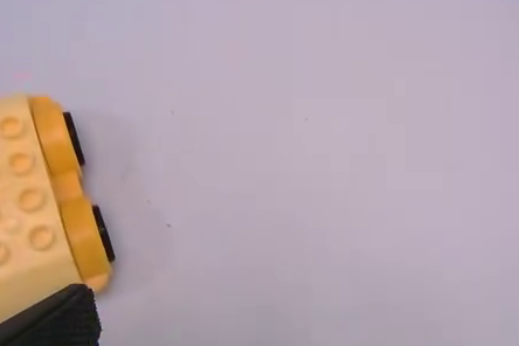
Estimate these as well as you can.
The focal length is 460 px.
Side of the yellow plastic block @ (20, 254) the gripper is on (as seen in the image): right
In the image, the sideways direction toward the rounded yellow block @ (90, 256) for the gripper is left.
